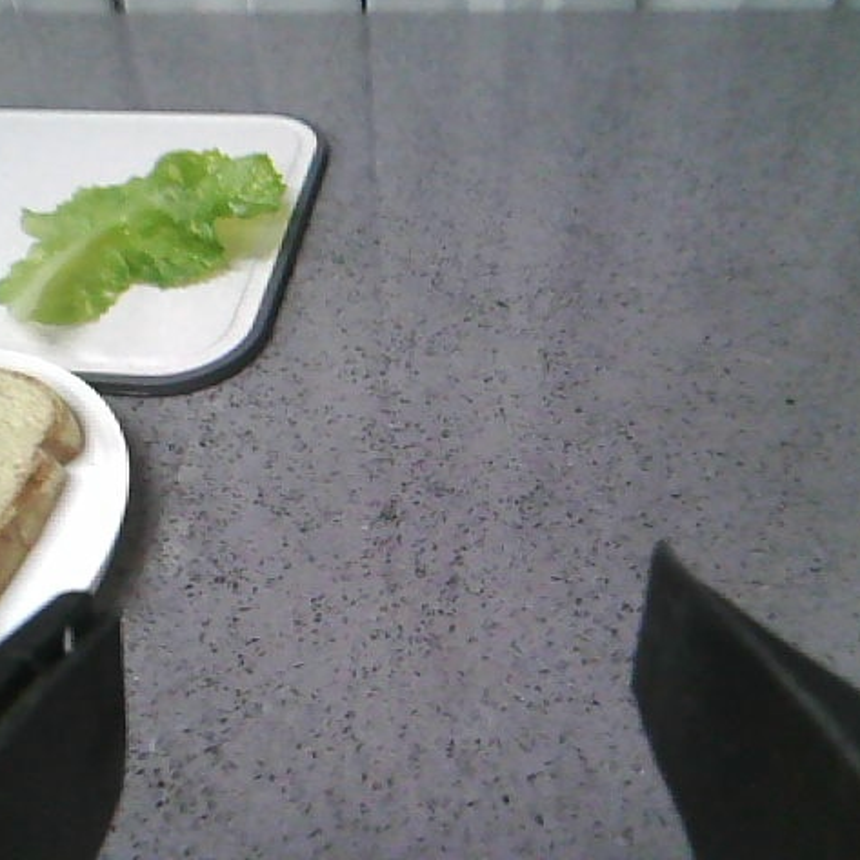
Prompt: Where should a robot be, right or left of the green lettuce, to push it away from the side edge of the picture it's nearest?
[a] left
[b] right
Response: [a] left

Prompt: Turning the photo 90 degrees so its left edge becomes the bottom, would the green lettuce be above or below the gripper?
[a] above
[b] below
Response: [b] below

